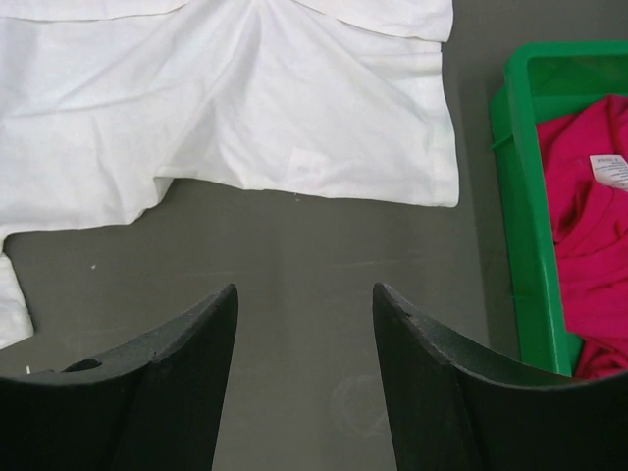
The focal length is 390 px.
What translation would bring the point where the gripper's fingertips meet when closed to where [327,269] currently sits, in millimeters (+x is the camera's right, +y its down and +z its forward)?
(15, 5, 164)

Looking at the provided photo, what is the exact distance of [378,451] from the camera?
0.300 meters

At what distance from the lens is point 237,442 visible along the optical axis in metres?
0.294

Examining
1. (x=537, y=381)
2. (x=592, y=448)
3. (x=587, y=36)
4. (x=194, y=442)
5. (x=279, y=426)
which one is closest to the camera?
(x=592, y=448)

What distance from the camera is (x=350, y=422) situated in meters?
0.301

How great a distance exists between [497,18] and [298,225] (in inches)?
10.45

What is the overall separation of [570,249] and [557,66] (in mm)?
145

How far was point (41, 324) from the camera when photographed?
0.293 metres

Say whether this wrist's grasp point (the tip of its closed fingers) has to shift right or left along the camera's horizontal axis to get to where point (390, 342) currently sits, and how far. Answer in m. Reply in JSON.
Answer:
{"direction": "right", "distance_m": 0.027}

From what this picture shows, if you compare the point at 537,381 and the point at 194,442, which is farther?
the point at 194,442

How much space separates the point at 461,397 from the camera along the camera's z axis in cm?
6.4

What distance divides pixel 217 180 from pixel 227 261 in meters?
0.065

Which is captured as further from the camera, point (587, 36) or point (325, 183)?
point (587, 36)

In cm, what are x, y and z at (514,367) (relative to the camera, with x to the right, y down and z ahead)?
(3.9, 2.5, 7.4)

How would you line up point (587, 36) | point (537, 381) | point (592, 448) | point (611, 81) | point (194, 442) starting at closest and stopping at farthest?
point (592, 448) < point (537, 381) < point (194, 442) < point (611, 81) < point (587, 36)

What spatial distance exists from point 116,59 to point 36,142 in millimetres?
94

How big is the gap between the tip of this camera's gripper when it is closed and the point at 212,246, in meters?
0.178

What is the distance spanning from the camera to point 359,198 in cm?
32.0

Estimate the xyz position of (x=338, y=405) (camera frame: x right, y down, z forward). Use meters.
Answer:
(0.019, 0.132, 0.302)

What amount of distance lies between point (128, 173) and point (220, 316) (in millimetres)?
239

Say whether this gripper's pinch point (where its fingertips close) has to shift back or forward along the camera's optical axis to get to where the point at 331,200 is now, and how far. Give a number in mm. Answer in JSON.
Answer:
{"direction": "forward", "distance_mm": 170}

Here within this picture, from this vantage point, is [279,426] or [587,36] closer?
[279,426]

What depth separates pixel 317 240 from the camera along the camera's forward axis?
315 mm

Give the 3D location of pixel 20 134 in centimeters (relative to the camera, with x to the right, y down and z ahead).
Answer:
(-23.5, -8.3, 30.4)

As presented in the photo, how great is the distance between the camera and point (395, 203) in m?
0.323

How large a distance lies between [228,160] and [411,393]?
0.262 meters

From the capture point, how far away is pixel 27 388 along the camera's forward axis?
40 mm
